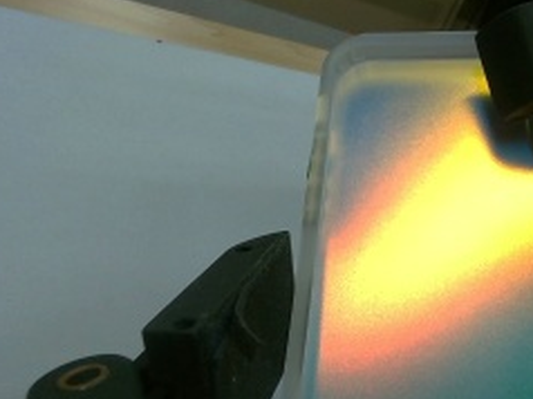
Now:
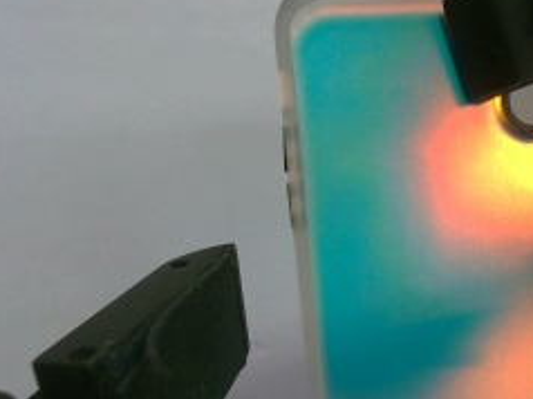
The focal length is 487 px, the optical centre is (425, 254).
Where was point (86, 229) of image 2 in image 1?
[156, 257]
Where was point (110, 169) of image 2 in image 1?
[189, 209]
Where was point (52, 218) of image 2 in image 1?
[127, 243]
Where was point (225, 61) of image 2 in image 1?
[306, 137]
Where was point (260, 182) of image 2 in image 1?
hidden
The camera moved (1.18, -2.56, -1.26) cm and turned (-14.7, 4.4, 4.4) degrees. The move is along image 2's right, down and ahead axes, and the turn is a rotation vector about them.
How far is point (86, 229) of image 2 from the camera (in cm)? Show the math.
In image 1: (156, 257)
Lens distortion: small
Without the rotation = (156, 257) rotated by (14.7, -4.4, -4.4) degrees = (93, 151)
Shift in y = 151 - 229 = -78 px
Pixels from centre = 151 - 254 = -103 px
Depth = (focal length * move down - pixels from centre * move ahead) / shift = (487 * (-2.56) - (-103) * (-1.26)) / (-78) = (-1246.72 - 129.78) / (-78) = -1376.5 / (-78) = 17.6 cm
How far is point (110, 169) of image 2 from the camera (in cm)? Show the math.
In image 1: (189, 209)
Lens distortion: small
Without the rotation = (189, 209) rotated by (14.7, -4.4, -4.4) degrees = (118, 94)
Shift in y = 94 - 169 = -75 px
Pixels from centre = 94 - 254 = -160 px
Depth = (focal length * move down - pixels from centre * move ahead) / shift = (487 * (-2.56) - (-160) * (-1.26)) / (-75) = (-1246.72 - 201.6) / (-75) = -1448.32 / (-75) = 19.3 cm
